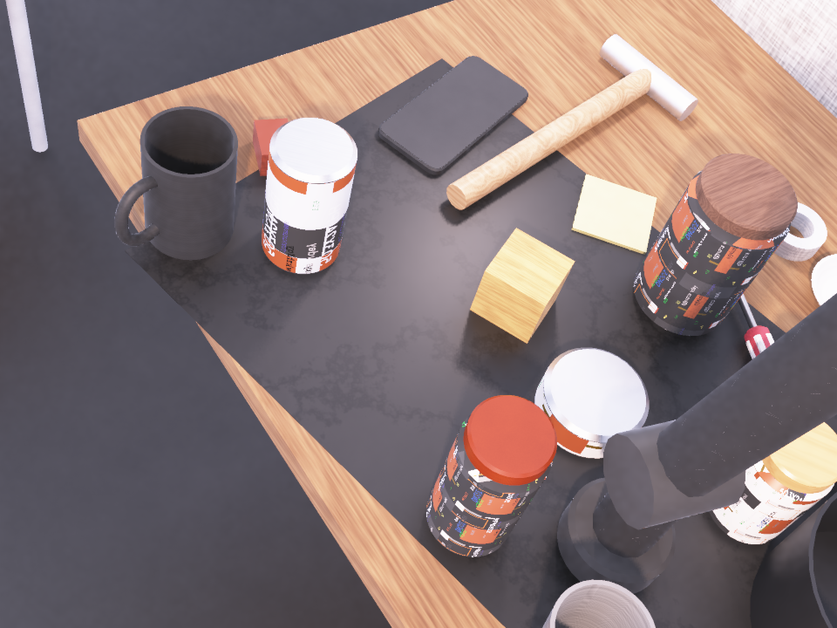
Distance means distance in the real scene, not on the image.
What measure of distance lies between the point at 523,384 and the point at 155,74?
149.3cm

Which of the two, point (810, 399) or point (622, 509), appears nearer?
point (810, 399)

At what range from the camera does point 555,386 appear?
0.804m

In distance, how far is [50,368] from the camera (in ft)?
5.550

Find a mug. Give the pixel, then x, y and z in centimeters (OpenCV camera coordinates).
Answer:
(182,200), at (-17.8, -8.6, 78.9)

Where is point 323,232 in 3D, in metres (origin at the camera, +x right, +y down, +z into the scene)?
(-0.074, -0.064, 0.819)

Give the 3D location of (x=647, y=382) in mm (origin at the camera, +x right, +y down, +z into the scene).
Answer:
(190, 57, 865)

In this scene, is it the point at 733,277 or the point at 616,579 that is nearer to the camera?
the point at 616,579

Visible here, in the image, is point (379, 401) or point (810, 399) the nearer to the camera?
point (810, 399)

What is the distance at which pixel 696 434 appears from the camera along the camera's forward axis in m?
0.596

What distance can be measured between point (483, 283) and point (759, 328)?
247 millimetres

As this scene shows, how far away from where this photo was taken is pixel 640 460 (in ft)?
2.106

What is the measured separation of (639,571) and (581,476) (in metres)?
0.097

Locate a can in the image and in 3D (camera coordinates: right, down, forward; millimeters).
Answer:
(307,194), at (-83, -89, 776)

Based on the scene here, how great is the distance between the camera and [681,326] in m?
0.883

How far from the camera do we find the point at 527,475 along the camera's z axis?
25.39 inches

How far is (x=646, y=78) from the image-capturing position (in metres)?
1.042

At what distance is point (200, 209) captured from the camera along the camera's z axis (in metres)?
0.802

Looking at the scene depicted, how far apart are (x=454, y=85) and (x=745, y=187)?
32.5 cm
